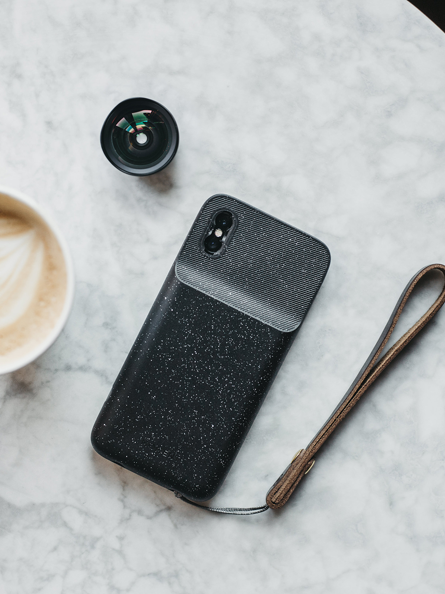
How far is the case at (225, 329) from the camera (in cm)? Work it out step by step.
Edges: (273, 217), (144, 477)
Real span ≈ 15.4 cm
Span in the image = √((273 - 144)² + (477 - 217)²) = 290 px
Focal length ≈ 1250 px
Distance from the camera = focal length · real span / span in the image = 1250 · 15.4 / 290 = 66.4 cm
